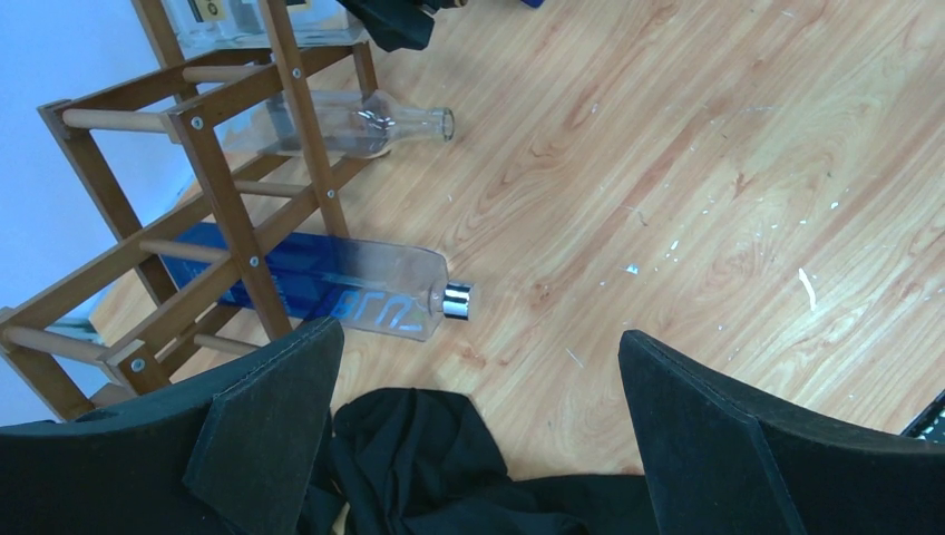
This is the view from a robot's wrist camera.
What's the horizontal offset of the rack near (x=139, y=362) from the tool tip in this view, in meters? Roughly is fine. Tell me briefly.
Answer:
Roughly 0.20 m left for the rack.
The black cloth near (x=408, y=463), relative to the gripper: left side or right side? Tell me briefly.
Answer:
Confirmed: left.
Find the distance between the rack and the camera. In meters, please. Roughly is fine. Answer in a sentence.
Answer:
The rack sits about 0.28 m away.
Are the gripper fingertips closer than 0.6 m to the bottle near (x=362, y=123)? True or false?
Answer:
True.
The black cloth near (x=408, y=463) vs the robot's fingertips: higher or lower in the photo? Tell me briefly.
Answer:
In the photo, the black cloth near (x=408, y=463) appears lower than the robot's fingertips.
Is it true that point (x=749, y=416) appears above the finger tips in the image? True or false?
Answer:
False.
